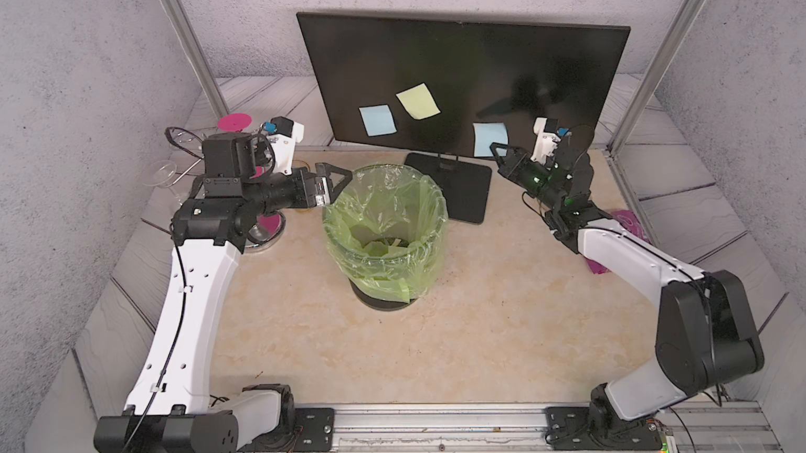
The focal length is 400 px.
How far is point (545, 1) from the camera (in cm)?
92.8
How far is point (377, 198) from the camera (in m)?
0.85
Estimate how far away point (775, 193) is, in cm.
73.3
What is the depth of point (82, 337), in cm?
66.6
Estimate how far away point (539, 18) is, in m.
0.95
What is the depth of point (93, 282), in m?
0.69
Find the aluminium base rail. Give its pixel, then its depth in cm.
(749, 427), 75.8 cm
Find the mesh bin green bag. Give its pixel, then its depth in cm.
(384, 223), 89.2 cm
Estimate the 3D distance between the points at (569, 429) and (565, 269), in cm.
34.5
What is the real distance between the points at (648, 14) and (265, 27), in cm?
93.0
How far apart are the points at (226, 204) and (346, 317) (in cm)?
49.7
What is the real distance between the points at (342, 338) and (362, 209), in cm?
28.8
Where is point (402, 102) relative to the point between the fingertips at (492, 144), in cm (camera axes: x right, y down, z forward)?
-19.2, -9.8, 4.5
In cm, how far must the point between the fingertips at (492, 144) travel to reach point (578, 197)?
22.4
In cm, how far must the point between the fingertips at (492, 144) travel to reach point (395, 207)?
25.0
